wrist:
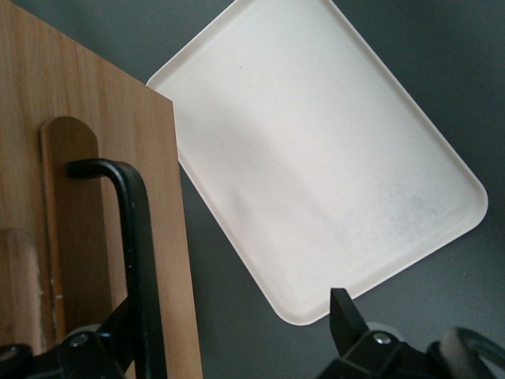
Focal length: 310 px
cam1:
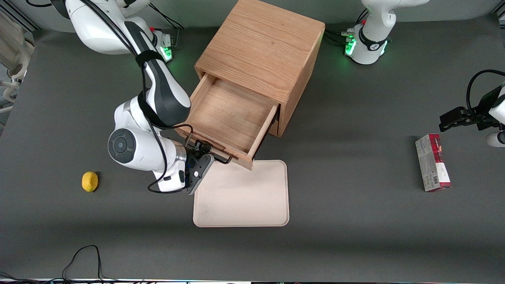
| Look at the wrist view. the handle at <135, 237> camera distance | 12.1 cm |
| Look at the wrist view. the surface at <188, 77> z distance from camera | 41.2 cm |
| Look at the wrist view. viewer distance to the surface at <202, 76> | 40.7 cm |
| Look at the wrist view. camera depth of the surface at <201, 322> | 41.0 cm |
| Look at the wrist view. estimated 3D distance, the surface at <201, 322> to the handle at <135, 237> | 33.2 cm |
